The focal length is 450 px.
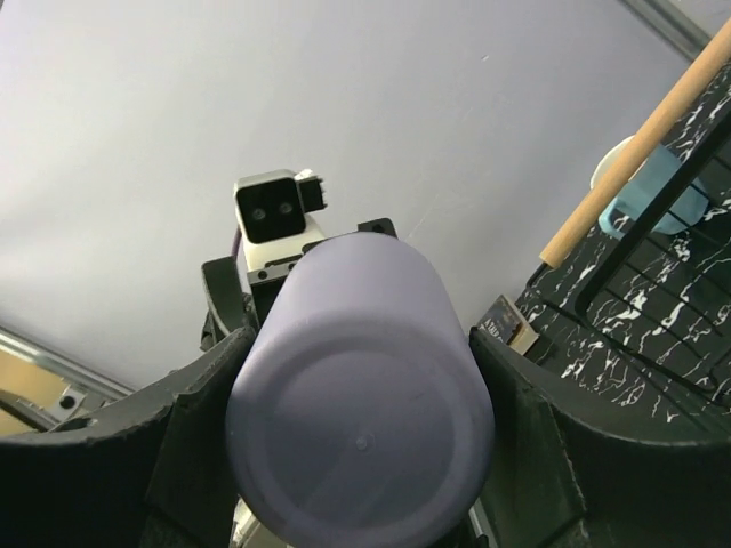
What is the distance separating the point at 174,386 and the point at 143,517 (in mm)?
29

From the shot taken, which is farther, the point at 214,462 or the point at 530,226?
the point at 530,226

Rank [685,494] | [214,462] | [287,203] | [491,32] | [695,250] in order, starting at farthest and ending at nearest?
[491,32], [695,250], [287,203], [214,462], [685,494]

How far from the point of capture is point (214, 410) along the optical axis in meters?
0.095

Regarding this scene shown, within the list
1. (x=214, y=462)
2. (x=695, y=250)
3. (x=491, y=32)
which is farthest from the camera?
(x=491, y=32)

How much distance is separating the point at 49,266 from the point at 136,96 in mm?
333

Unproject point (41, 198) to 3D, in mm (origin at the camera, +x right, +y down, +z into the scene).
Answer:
(-540, -133, 728)

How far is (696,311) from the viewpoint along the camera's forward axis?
17.88 inches

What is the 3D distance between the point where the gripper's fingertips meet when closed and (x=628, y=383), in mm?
448

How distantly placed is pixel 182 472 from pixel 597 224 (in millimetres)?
728

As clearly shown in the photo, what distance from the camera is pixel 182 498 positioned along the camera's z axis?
0.080 m

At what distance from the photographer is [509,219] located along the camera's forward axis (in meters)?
0.775

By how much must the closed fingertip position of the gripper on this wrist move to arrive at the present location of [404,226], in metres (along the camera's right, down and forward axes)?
(0.062, -0.109, 0.624)

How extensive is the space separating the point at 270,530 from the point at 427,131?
0.702 meters

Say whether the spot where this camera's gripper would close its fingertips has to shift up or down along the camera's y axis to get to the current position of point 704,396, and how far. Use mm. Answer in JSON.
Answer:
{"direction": "down", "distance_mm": 88}

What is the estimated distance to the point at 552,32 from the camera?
687mm

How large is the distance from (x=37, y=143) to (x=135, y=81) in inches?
7.48

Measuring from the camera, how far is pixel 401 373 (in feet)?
0.321

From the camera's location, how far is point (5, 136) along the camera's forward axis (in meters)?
0.696

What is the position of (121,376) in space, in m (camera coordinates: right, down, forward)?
(-0.469, 0.184, 0.838)

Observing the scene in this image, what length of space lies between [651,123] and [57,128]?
801mm

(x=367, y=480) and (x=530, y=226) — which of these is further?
(x=530, y=226)

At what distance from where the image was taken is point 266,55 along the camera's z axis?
680 millimetres

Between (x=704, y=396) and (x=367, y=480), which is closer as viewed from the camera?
(x=367, y=480)

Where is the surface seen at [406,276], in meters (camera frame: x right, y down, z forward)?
(0.010, -0.001, 0.126)

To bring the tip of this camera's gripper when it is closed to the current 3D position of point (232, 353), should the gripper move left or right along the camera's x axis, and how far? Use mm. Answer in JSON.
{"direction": "left", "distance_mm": 34}

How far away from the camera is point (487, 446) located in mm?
101
